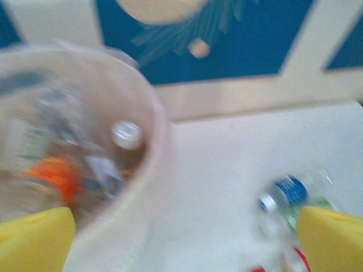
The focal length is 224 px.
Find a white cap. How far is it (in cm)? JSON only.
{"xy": [126, 132], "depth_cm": 27.6}
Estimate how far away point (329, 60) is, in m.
0.563
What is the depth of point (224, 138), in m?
0.592
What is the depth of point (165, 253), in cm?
41.2
